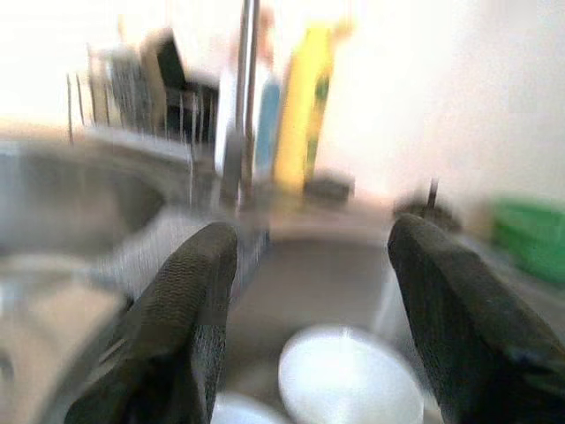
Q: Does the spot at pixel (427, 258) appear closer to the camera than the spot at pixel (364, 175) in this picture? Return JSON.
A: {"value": true}
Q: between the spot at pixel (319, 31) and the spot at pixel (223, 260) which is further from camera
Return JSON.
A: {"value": "spot at pixel (319, 31)"}
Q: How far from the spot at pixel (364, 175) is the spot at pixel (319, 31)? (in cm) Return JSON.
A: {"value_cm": 17.2}
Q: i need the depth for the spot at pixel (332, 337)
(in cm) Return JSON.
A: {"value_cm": 37.1}
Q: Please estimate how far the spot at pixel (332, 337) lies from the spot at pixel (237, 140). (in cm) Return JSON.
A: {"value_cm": 22.3}
